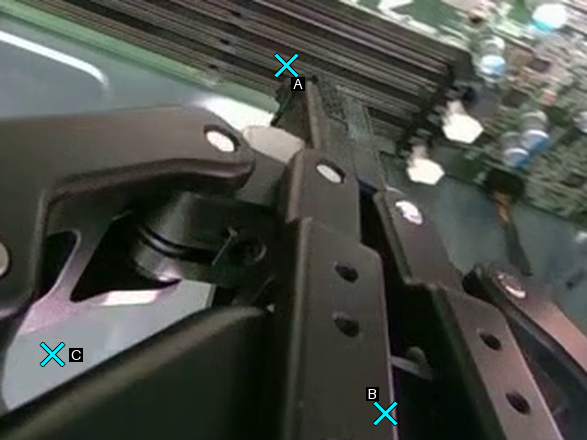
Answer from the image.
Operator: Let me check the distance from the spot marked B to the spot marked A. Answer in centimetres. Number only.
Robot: 15.6
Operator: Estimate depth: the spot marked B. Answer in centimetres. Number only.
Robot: 7.6
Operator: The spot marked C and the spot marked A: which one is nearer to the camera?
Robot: spot marked C
